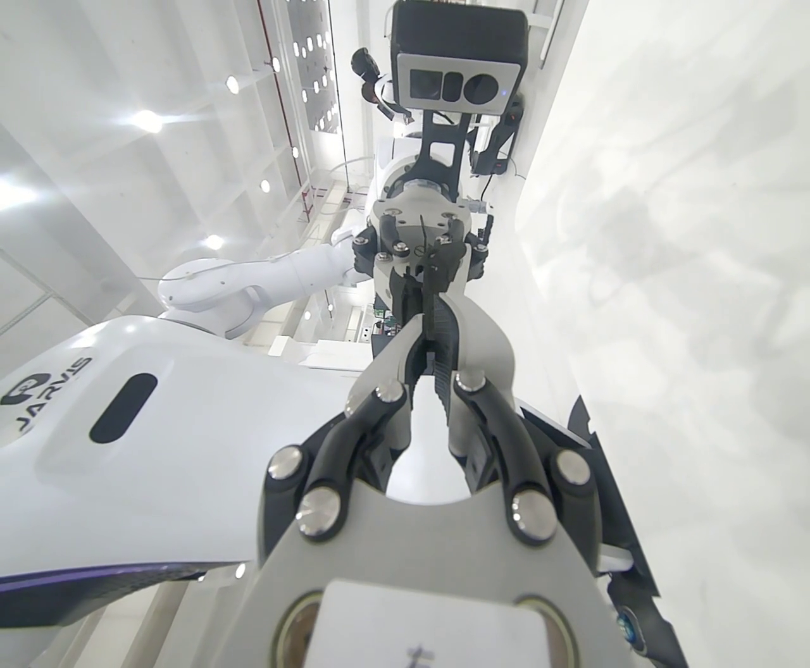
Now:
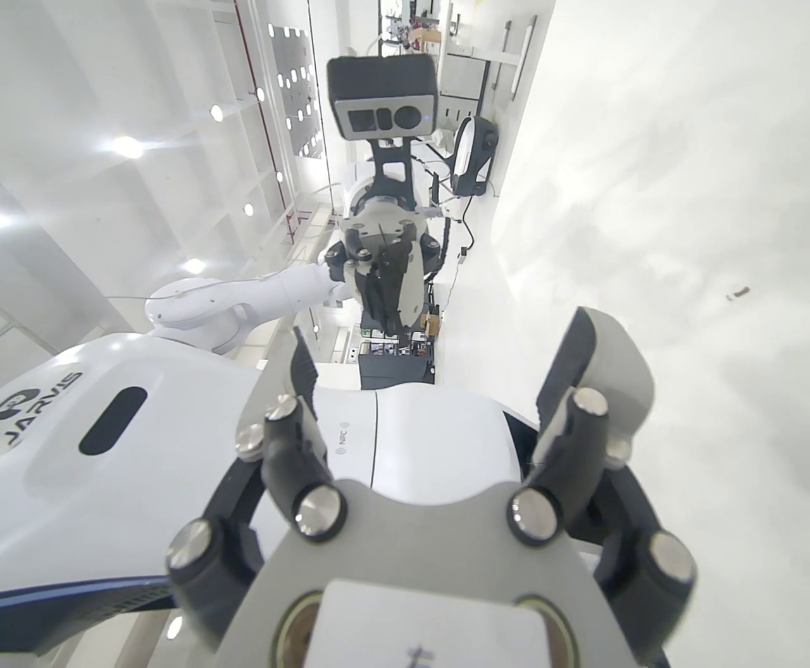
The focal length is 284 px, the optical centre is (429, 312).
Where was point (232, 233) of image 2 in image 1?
[249, 210]
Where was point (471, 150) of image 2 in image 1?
[494, 125]
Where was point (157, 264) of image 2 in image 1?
[179, 239]
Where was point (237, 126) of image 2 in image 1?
[253, 98]
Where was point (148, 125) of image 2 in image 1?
[166, 98]
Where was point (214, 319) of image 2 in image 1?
[227, 303]
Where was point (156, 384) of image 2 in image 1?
[166, 371]
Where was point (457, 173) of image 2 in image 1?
[477, 150]
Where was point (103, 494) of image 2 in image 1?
[114, 482]
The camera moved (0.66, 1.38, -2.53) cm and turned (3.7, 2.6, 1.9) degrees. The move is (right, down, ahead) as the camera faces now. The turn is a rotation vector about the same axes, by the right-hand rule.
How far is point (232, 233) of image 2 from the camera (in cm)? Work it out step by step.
In image 1: (249, 210)
Lens distortion: small
Without the rotation = (249, 210) rotated by (-3.7, -2.6, -1.9) degrees = (231, 234)
Parallax in x = 231 - 232 = -1 px, too small to triangulate
Depth ~ 516.1 cm
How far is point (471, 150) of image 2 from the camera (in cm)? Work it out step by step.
In image 1: (494, 125)
Lens distortion: small
Without the rotation = (494, 125) rotated by (-3.7, -2.6, -1.9) degrees = (473, 150)
Parallax in x = 473 - 471 = 2 px, too small to triangulate
Depth ~ 249.0 cm
